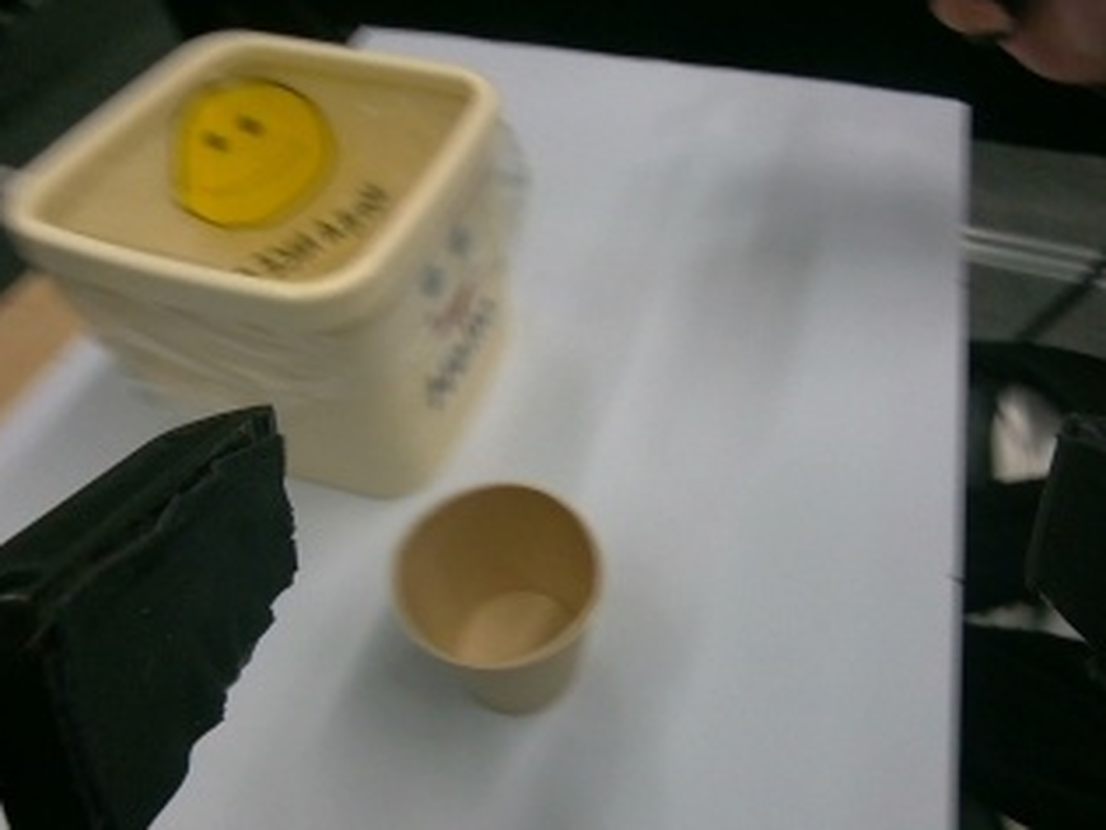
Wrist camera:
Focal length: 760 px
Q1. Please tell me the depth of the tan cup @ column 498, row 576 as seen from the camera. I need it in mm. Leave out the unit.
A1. 333

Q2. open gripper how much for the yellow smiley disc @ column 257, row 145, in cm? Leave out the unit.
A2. 7.7

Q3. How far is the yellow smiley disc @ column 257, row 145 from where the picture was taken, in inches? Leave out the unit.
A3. 15.3

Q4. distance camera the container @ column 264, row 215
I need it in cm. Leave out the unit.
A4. 40.4

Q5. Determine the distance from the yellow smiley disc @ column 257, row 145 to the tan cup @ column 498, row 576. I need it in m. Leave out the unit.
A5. 0.253

